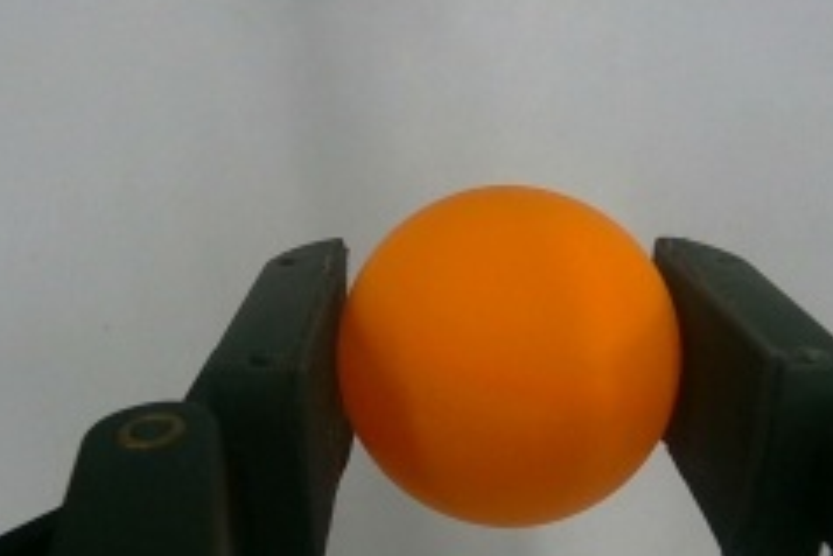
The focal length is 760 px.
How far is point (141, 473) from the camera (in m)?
0.069
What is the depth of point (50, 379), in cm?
20.9
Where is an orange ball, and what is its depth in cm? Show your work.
Pixel: (505, 326)
Edge pixels: (389, 236), (629, 476)
Span in the image = √((629 - 389)² + (476 - 236)²) = 339 px
Physical span ≈ 4.3 cm
Distance = focal length × physical span / span in the image = 760 × 4.3 / 339 = 9.6 cm
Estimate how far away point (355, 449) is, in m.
0.200
